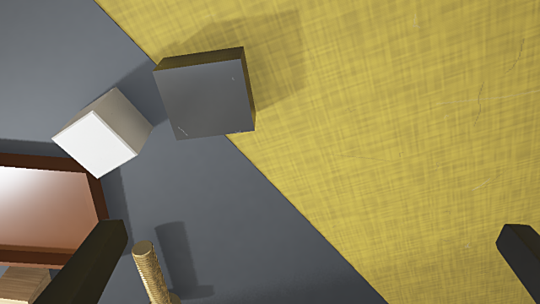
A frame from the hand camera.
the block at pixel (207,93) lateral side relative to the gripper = left
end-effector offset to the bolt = left 10 cm, down 15 cm, forward 10 cm
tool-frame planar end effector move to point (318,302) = right 3 cm, down 22 cm
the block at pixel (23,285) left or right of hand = left
